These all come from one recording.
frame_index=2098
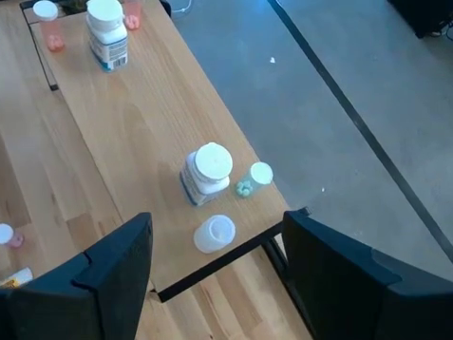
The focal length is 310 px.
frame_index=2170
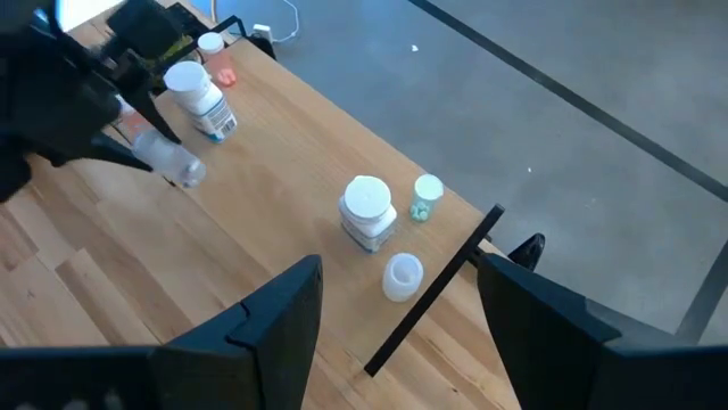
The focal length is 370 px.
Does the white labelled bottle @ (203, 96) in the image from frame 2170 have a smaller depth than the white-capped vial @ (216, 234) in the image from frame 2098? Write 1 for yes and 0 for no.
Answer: 0
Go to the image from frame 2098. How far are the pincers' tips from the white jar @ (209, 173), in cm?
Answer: Around 19.6 centimetres
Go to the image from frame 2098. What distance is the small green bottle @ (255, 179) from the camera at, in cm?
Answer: Around 34.1 centimetres
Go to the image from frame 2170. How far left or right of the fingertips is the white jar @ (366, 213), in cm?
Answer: 1.5 centimetres left
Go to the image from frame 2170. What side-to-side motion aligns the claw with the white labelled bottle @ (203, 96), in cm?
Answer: 18.1 centimetres left
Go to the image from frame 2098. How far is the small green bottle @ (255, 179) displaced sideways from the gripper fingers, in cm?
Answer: 5.8 centimetres right
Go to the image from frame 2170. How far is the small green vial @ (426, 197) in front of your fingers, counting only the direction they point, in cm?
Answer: Around 22.4 centimetres
